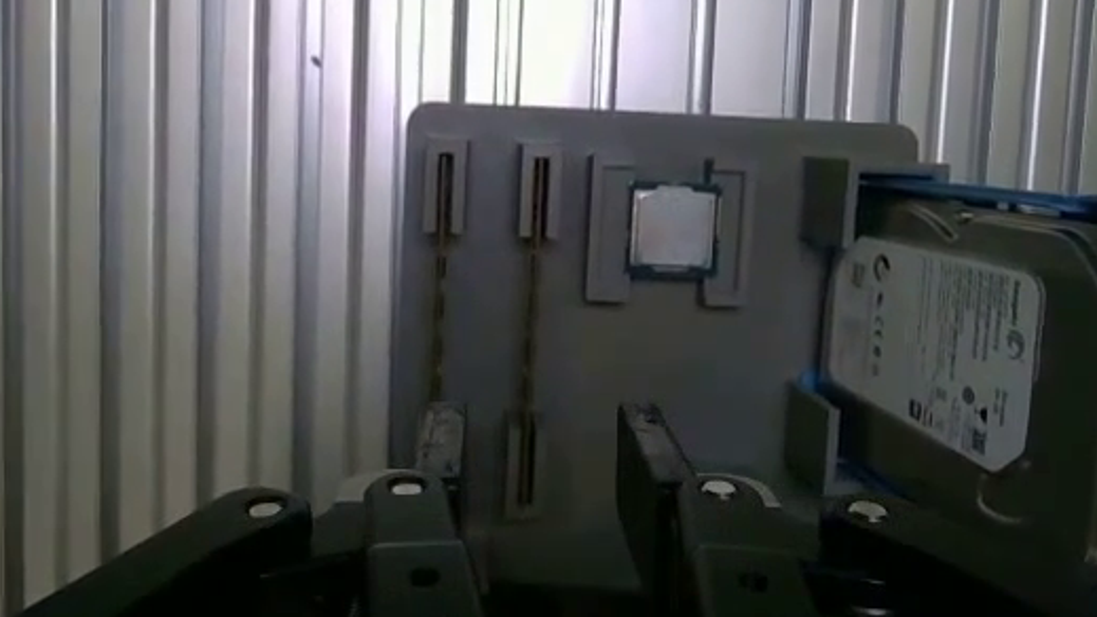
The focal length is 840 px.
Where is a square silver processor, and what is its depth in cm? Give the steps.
Location: (675, 216)
Endpoints: (673, 184), (673, 275)
Apparent span = 275 - 184 = 91 px
Physical span: about 3.6 cm
Depth = focal length * physical span / apparent span = 840 * 3.6 / 91 = 33.2 cm
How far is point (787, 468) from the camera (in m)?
0.34
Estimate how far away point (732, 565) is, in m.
0.09
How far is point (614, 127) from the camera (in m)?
0.33
